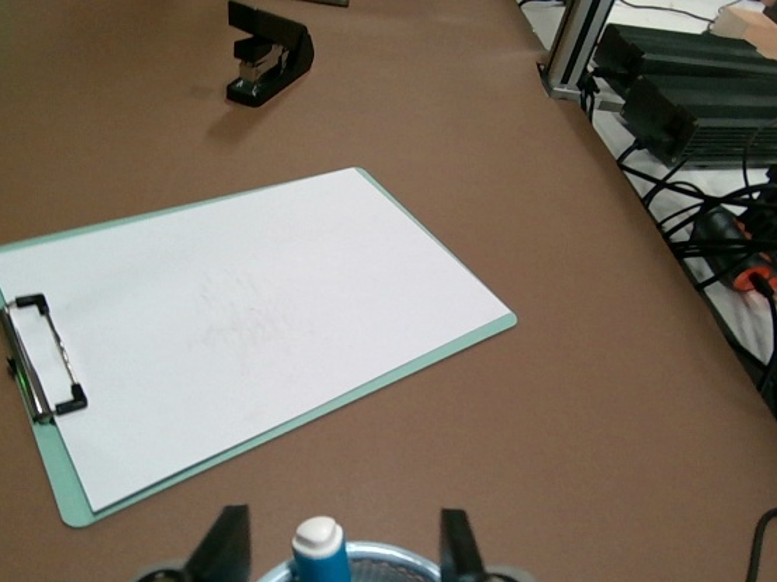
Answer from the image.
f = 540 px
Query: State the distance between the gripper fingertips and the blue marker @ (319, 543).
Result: 1.3 centimetres
